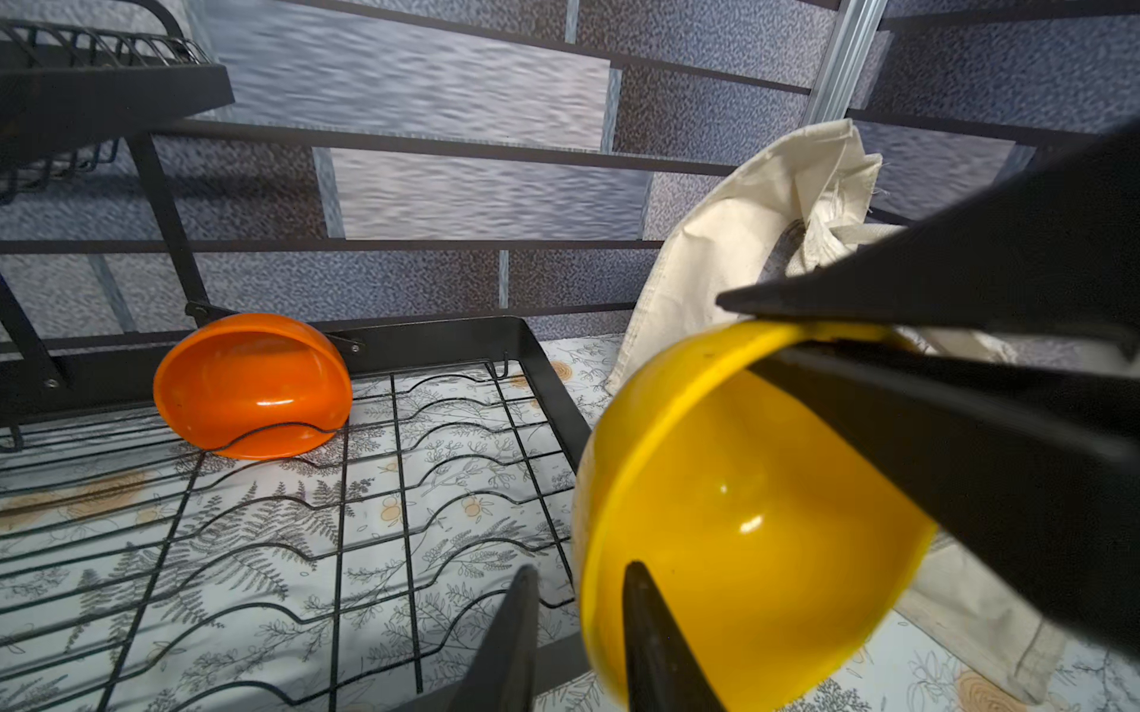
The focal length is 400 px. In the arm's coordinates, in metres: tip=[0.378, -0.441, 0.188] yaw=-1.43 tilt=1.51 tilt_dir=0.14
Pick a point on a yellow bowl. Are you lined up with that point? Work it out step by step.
Yellow bowl: at (781, 542)
Spot straight below the gripper: (576, 580)
Error right in the picture ~ 0.071 m
Error up in the picture ~ 0.029 m
Picture right, in the arm's axes = (cos(yaw), sin(yaw)) = (cos(-1.43), sin(-1.43)) = (0.140, -0.990)
Picture up, in the arm's axes = (-sin(yaw), cos(yaw)) = (0.990, 0.140)
Move = error right * picture right + error up * picture up = 0.071 * (0.140, -0.990) + 0.029 * (0.990, 0.140) = (0.039, -0.066) m
Goal = tip + move = (0.378, -0.441) + (0.039, -0.066) = (0.417, -0.507) m
Length of the move = sqrt(0.039**2 + (-0.066)**2) = 0.077 m
Lined up (within 0.02 m)? 0.077 >= 0.02, so no
